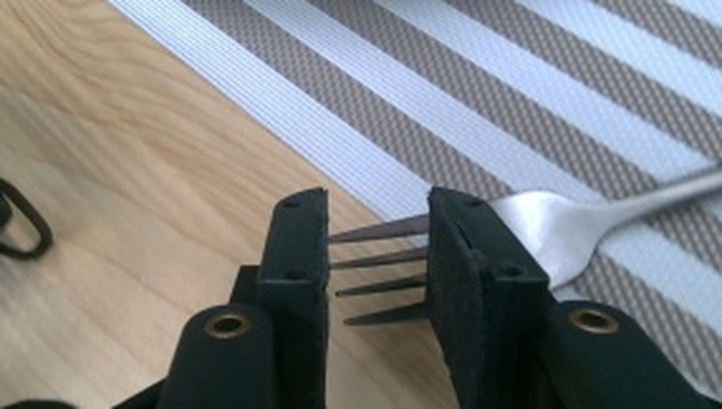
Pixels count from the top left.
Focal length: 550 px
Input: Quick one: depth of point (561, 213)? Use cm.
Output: 13.0
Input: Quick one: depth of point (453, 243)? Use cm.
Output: 8.5
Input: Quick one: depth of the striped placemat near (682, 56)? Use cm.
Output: 14.1
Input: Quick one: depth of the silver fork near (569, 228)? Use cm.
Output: 12.8
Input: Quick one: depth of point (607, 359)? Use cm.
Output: 6.3
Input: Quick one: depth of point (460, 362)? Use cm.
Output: 8.3
